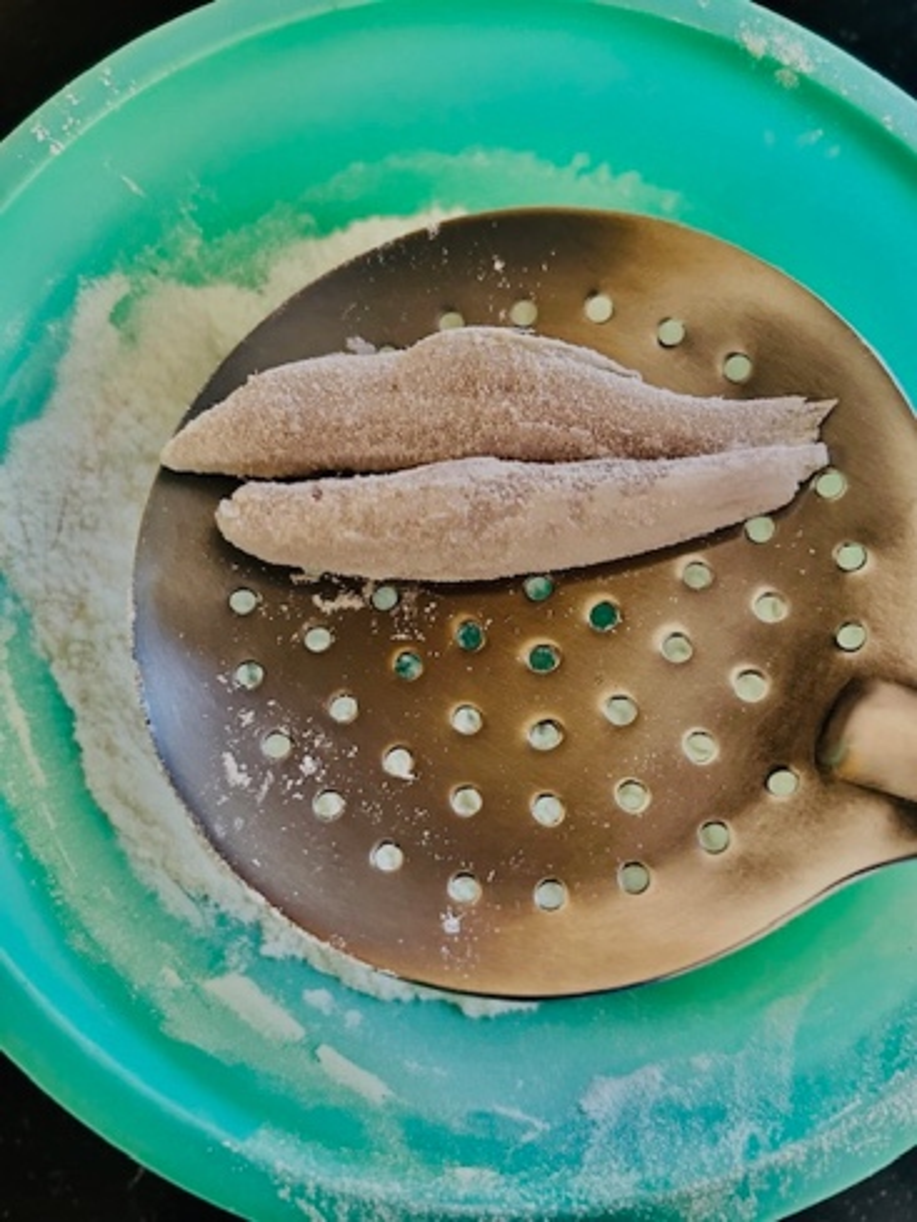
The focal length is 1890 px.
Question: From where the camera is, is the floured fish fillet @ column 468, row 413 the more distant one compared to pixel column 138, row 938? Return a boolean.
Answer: false

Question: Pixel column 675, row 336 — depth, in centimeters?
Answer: 32.2 cm

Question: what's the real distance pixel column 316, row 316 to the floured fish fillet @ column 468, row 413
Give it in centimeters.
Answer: 4.2 cm

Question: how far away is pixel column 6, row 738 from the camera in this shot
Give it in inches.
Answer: 14.0 in

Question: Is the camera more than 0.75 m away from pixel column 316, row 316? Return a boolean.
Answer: false

